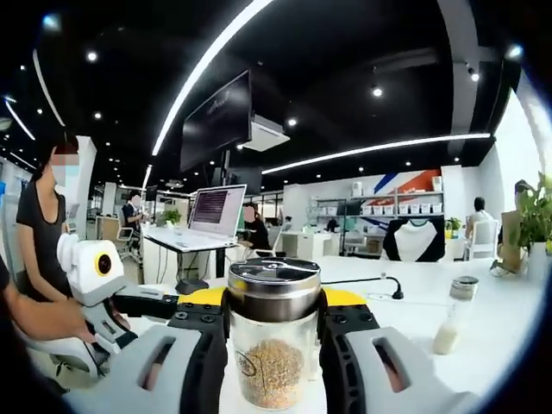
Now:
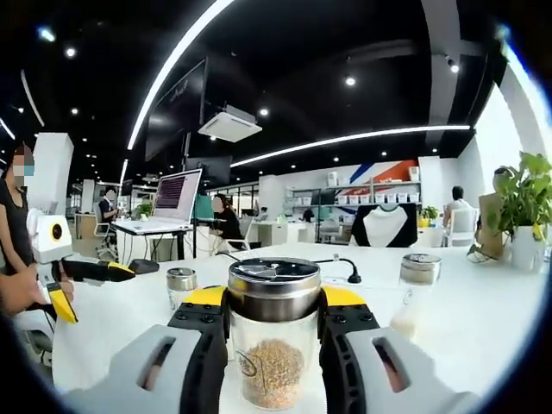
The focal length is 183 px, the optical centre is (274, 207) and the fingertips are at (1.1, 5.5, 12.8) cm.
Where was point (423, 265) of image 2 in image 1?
[467, 286]
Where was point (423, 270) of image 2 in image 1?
[466, 290]
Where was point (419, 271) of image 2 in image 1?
[464, 290]
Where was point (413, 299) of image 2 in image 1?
[456, 313]
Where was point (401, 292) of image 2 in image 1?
[446, 307]
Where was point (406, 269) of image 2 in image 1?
[455, 289]
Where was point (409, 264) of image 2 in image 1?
[456, 285]
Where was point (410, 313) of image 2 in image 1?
[453, 323]
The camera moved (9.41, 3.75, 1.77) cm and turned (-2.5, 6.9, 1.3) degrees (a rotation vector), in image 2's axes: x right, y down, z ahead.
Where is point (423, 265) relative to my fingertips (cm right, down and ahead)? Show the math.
Match in image 1: (467, 286)
Lens distortion: too large to triangulate
Depth ≈ 13.4 cm
Right of the camera ≈ 15.4 cm
Down from the camera ≈ 6.1 cm
Offset = (right, down, depth) - fingertips = (15.4, 6.1, 13.4) - (1.1, 5.5, 12.8) = (14.3, 0.6, 0.6) cm
Would closing now pinch that exact spot? no
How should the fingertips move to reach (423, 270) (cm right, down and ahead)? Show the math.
Match in image 1: (466, 290)
Lens distortion: too large to triangulate
Depth ≈ 13.3 cm
Right of the camera ≈ 15.4 cm
Down from the camera ≈ 6.5 cm
Offset = (right, down, depth) - fingertips = (15.4, 6.5, 13.3) - (1.1, 5.5, 12.8) = (14.3, 1.0, 0.5) cm
Would closing now pinch that exact spot? no
